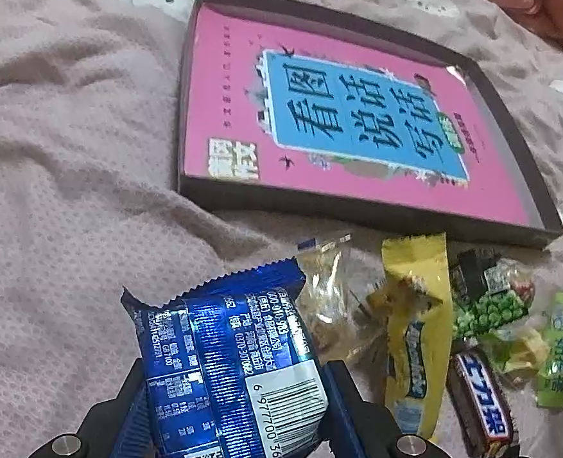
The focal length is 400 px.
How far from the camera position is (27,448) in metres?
0.12

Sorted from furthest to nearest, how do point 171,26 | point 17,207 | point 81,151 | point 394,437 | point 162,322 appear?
1. point 171,26
2. point 81,151
3. point 17,207
4. point 162,322
5. point 394,437

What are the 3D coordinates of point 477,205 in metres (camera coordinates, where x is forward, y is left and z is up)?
(0.288, -0.156, 0.021)

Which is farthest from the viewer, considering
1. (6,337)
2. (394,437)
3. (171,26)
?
(171,26)

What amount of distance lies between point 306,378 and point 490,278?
14.3 cm

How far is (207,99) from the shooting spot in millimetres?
258

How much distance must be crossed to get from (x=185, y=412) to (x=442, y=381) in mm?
120

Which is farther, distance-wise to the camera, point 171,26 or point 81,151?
point 171,26

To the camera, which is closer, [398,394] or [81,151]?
[398,394]

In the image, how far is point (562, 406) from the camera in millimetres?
206

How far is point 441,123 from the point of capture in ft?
1.09

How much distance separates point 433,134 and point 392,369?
0.22 metres

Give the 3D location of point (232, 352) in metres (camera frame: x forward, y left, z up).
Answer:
(0.103, 0.013, -0.033)

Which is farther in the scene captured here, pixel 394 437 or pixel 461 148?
pixel 461 148

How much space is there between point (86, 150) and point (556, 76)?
689 mm

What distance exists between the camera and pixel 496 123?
35.1 centimetres

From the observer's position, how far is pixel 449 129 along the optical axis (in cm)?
33.2

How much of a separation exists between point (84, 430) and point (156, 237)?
121 millimetres

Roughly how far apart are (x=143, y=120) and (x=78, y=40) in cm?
9.5

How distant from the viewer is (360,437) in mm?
78

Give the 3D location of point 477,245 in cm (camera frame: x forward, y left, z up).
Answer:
(26.3, -14.3, -0.9)

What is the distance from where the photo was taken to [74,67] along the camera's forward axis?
0.784ft

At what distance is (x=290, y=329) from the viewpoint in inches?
4.33
